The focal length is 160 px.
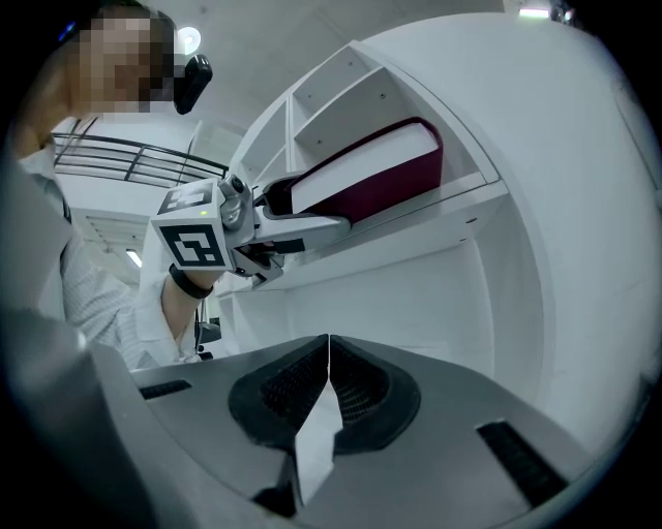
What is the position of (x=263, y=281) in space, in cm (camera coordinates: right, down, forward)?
(-9.8, 2.7, 21.6)

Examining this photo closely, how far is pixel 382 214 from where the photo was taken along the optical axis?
0.561 ft

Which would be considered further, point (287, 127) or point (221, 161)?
point (221, 161)

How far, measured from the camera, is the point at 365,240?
0.185 m

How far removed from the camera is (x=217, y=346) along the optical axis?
100.0cm

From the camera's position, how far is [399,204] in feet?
0.519

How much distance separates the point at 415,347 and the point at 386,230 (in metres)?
0.337

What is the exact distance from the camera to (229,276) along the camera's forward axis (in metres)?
0.515

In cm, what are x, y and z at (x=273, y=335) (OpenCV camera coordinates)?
(-23.1, 29.2, 58.0)

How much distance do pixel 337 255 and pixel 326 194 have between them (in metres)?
0.100

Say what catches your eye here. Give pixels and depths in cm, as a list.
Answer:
- book (371, 170): 11.8 cm

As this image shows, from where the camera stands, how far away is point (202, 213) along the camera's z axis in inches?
4.10

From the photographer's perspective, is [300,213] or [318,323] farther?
[318,323]

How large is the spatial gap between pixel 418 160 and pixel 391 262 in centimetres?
30.3

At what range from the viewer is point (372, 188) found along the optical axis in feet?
0.438

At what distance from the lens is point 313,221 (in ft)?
0.475

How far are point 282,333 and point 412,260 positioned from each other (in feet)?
1.846
